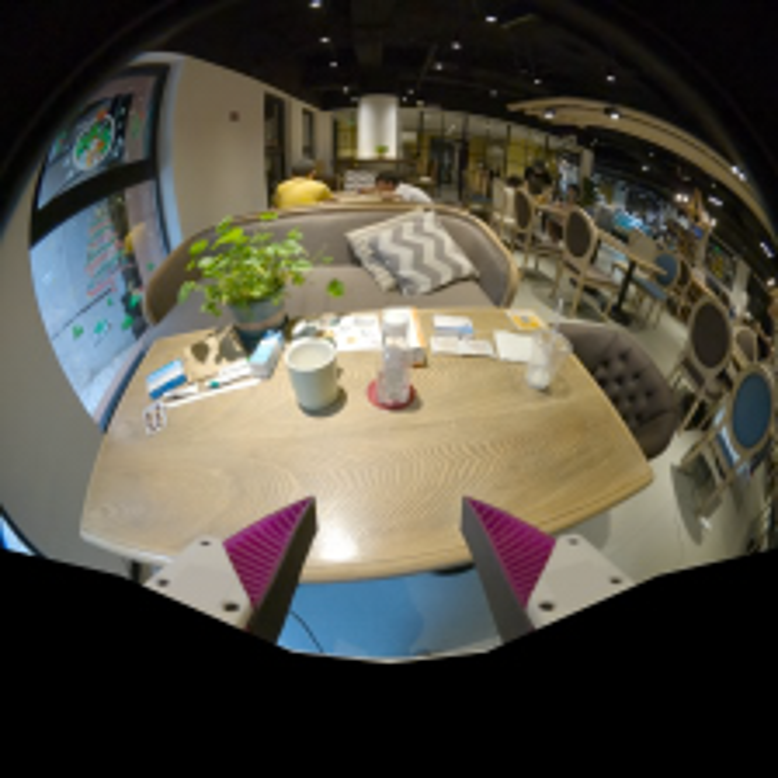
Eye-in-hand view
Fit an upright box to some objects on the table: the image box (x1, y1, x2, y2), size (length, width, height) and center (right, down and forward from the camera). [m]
- white ceramic mug: [285, 337, 337, 410], [0.092, 0.088, 0.095], [-0.133, -0.023, 0.523] m

